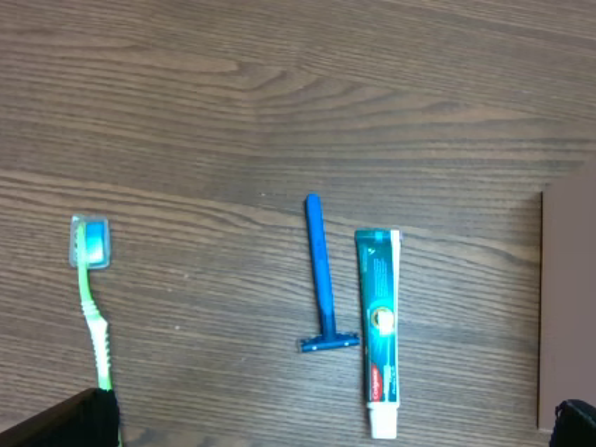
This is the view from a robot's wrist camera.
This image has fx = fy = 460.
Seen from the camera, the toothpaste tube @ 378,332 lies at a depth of 31 cm.
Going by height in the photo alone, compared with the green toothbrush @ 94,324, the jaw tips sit lower.
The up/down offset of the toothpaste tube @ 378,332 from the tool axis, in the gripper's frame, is 11 cm down.
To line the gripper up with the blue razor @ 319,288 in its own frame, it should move 1 cm left and 9 cm down.
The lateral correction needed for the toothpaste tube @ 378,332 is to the right.
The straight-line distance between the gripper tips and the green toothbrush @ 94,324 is 26 cm.
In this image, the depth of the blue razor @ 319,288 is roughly 32 cm.
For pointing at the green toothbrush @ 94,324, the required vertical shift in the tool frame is down.
